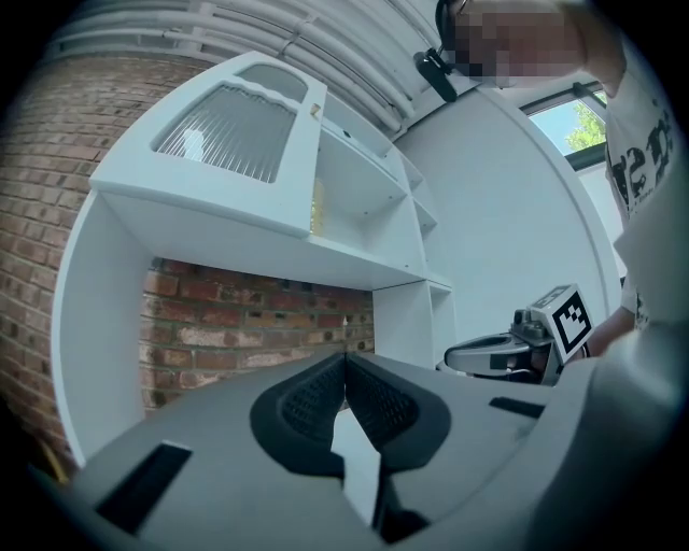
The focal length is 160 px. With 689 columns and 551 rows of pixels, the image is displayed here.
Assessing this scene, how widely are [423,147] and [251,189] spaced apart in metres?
1.366

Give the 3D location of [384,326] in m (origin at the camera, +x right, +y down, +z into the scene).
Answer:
(0.152, 0.202, 0.589)

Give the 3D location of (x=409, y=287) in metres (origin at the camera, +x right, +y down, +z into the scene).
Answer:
(0.224, 0.051, 0.538)

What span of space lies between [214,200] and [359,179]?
474mm

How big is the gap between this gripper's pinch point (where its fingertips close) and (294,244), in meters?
0.194

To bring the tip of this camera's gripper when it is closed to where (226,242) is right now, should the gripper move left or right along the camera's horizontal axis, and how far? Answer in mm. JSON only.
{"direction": "left", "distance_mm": 201}

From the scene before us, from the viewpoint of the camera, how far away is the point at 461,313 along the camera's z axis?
2.215 ft

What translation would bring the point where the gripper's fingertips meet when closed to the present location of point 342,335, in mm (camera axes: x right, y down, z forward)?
(-15, 200, 531)

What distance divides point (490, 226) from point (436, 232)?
282 mm

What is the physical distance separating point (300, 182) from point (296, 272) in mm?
228

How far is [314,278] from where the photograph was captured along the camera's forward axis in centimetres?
45.9

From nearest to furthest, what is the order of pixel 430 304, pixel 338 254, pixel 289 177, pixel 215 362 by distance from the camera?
pixel 289 177, pixel 338 254, pixel 215 362, pixel 430 304

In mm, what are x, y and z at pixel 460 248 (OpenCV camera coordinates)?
(596, -130, 734)

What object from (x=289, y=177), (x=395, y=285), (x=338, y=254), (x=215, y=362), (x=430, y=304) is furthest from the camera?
(x=395, y=285)

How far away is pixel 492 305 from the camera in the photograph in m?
0.583

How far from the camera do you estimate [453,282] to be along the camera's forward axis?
72.5cm

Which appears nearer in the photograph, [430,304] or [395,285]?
[430,304]

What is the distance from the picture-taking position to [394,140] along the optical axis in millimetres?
1179

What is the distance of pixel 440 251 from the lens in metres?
0.731

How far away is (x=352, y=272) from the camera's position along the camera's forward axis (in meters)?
0.411

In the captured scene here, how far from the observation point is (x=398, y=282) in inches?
20.79

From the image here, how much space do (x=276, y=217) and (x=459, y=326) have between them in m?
0.859

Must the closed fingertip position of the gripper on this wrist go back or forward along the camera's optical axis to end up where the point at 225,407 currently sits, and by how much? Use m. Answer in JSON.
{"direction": "back", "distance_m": 0.074}

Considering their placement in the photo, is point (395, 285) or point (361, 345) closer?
point (395, 285)

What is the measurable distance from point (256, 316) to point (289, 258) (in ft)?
0.873

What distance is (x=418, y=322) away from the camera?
1.606 ft
